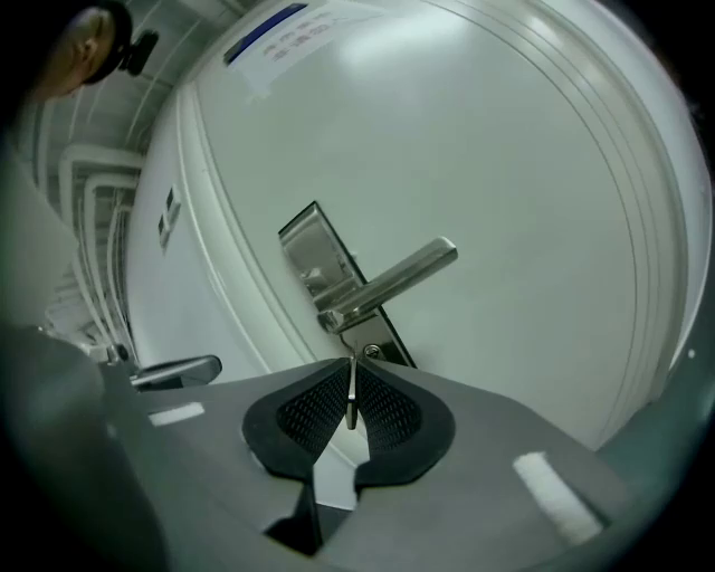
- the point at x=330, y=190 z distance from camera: 18.2cm
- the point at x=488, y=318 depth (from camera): 16.4cm
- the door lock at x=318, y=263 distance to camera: 19.3cm
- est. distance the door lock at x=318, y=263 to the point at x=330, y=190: 8.7cm
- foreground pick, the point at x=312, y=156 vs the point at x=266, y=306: the point at x=312, y=156
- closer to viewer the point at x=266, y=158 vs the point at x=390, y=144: the point at x=390, y=144
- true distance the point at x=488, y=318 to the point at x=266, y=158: 36.3cm
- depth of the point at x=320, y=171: 18.0cm
